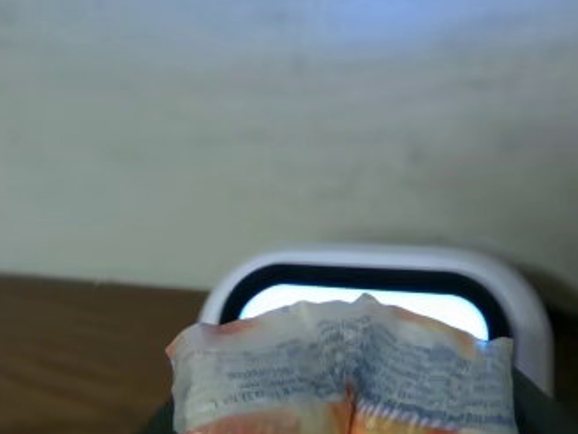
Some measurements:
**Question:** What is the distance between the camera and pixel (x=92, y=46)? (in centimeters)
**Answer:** That's 19.3 centimeters.

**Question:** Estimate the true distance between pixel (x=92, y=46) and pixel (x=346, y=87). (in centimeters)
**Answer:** Roughly 8.6 centimeters.

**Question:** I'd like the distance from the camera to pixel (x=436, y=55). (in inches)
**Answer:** 6.0 inches or so.

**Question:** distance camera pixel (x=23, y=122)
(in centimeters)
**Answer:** Somewhere near 22.9 centimeters.

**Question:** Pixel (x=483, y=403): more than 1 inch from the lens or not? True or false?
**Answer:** true

